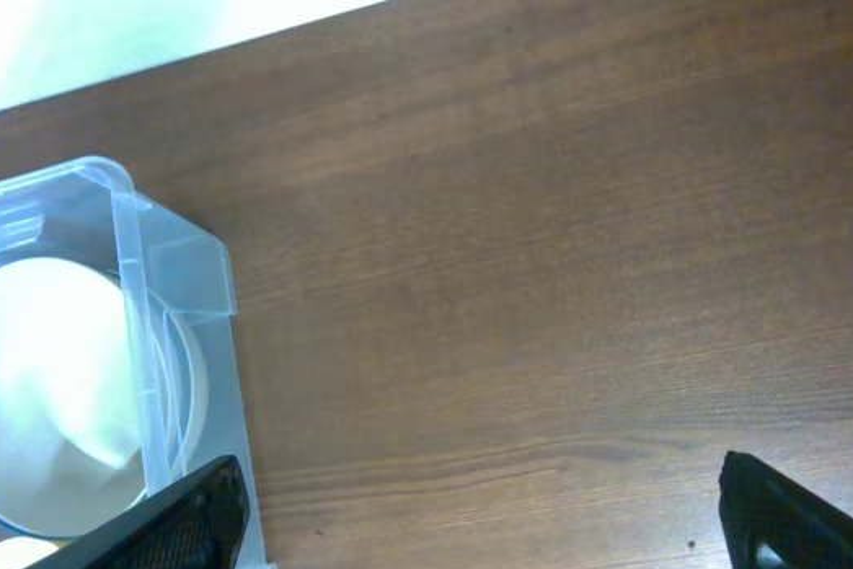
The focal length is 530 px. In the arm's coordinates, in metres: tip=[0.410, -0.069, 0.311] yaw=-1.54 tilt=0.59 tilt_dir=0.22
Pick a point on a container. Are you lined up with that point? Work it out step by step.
Container: at (69, 212)
Where the gripper would land: (525, 399)
Offset right in the picture ≈ -0.316 m
Offset up in the picture ≈ 0.130 m
Picture right, in the arm's axes = (cos(yaw), sin(yaw)) = (cos(-1.54), sin(-1.54)) = (0.031, -1.000)
Picture up, in the arm's axes = (-sin(yaw), cos(yaw)) = (1.000, 0.031)
Move = offset right × picture right + offset up × picture up = -0.316 × (0.031, -1.000) + 0.130 × (1.000, 0.031) = (0.120, 0.320) m
Goal = tip + move = (0.410, -0.069) + (0.120, 0.320) = (0.530, 0.251) m
Distance to move = √(0.120² + 0.320²) = 0.342 m
Lined up (within 0.02 m)? 0.342 ≥ 0.02, so no
